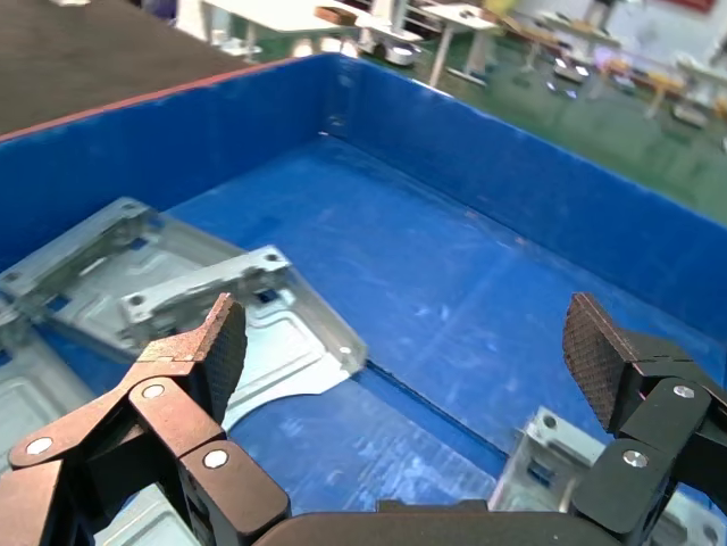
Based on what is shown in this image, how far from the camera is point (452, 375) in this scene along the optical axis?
0.34m

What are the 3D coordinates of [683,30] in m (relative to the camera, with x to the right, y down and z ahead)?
(2.697, -2.046, 4.120)

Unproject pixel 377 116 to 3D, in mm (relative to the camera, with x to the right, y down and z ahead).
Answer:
(15, -161, 512)

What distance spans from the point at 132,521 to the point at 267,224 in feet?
0.82

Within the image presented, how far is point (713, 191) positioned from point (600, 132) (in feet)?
3.04

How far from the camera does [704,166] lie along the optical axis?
12.550 feet

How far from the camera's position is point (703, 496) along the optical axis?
0.967 ft

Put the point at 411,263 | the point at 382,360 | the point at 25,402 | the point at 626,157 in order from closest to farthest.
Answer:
1. the point at 25,402
2. the point at 382,360
3. the point at 411,263
4. the point at 626,157

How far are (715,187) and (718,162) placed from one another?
0.56 meters

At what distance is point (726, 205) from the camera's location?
339.7 centimetres

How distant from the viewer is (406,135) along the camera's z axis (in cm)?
50.3

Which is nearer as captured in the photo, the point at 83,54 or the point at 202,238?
the point at 202,238

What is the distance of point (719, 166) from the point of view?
3884mm

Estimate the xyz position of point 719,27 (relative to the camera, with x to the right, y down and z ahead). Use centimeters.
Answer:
(291.1, -200.1, 398.7)

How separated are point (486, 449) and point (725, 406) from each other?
8.52 inches

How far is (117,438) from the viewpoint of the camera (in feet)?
0.31

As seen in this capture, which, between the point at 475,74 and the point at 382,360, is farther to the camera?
the point at 475,74

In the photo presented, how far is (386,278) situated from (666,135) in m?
4.70

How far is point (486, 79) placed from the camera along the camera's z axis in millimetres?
4385

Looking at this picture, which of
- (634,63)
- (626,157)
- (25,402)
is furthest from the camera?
(634,63)

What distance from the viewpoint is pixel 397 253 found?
42.6 cm

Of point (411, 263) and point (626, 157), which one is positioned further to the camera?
point (626, 157)

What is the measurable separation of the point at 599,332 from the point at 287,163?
0.41 metres
